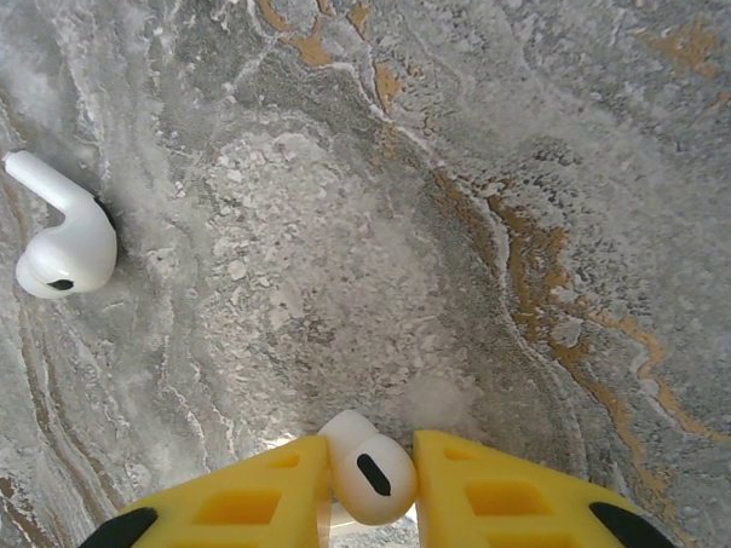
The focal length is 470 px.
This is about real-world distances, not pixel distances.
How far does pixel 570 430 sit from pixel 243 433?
2.65 inches

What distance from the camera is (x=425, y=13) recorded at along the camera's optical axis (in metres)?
0.081

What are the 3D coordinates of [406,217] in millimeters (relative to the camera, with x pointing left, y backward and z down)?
(-8, -88, -11)

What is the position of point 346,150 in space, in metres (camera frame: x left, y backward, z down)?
(0.003, -0.088, -0.023)

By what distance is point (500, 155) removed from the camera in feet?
0.271

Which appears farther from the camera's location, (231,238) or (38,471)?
(38,471)

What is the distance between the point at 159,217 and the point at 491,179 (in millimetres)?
68

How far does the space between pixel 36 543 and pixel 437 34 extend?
0.155 metres

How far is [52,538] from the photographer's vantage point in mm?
122

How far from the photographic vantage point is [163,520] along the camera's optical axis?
0.061 m

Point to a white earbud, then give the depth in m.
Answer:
(369, 472), 0.082 m

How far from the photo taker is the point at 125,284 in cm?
10.4

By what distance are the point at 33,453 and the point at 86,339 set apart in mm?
37

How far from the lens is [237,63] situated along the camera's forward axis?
0.090 m

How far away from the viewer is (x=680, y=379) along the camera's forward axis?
0.082 meters

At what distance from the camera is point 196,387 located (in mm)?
104

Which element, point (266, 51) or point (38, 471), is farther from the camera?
point (38, 471)

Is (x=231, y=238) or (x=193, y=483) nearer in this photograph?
(x=193, y=483)
